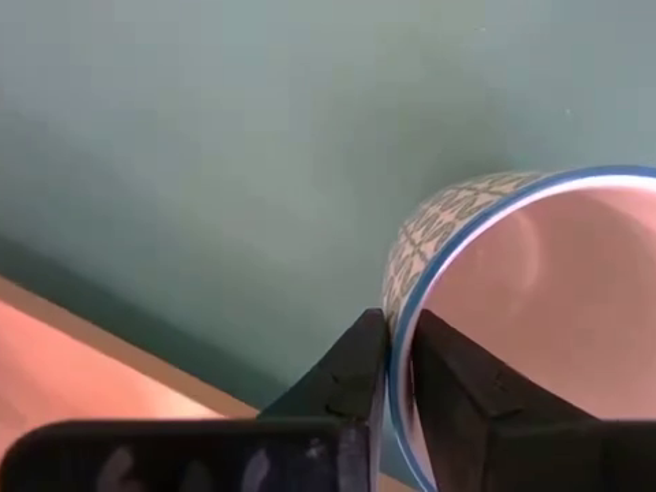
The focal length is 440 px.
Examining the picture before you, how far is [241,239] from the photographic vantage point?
20.8 cm

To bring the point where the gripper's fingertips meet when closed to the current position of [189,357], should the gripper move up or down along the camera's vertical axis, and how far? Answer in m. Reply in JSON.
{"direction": "down", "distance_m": 0.039}

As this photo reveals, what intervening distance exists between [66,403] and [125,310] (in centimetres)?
5.1

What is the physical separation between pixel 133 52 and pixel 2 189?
10.4 centimetres

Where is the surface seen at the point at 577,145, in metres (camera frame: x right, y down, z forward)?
(0.094, -0.038, 0.161)

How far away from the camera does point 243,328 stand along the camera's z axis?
0.225m

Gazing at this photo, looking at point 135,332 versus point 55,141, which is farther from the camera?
point 135,332

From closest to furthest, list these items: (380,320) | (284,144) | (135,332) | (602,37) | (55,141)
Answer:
(380,320), (602,37), (284,144), (55,141), (135,332)

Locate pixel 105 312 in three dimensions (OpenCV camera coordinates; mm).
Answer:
(-117, 35, 242)

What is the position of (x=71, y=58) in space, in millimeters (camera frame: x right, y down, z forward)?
(-109, -81, 197)

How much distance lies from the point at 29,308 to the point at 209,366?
0.086 meters

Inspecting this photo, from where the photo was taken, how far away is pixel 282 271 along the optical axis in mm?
209

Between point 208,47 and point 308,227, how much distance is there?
0.274ft

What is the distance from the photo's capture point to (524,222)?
15.3 cm

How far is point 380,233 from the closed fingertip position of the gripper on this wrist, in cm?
8.7

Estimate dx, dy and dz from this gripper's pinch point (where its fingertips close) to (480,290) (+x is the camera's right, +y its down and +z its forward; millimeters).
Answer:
(38, -4, 51)

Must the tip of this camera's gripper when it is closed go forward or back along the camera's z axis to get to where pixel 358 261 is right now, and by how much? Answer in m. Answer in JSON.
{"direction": "forward", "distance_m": 0.090}

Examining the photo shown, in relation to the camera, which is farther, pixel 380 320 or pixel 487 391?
pixel 380 320

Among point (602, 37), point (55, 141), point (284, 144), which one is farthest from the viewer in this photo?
point (55, 141)

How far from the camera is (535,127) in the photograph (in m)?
0.162

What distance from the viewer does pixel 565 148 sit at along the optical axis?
0.162 metres

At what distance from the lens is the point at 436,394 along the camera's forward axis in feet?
0.255

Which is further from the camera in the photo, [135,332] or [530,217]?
[135,332]

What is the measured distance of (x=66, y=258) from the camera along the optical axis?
0.235 meters

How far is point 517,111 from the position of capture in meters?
0.162

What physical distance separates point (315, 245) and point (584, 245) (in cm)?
10.9
